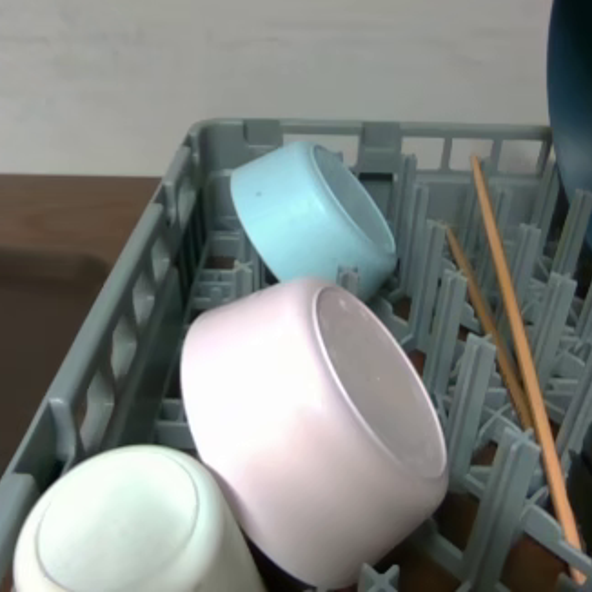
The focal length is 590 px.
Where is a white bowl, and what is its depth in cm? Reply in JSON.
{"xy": [307, 404], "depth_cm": 18.5}
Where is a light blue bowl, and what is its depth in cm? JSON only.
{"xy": [311, 218], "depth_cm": 32.2}
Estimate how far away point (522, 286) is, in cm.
39.6
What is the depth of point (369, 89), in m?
0.568
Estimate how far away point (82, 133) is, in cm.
60.5
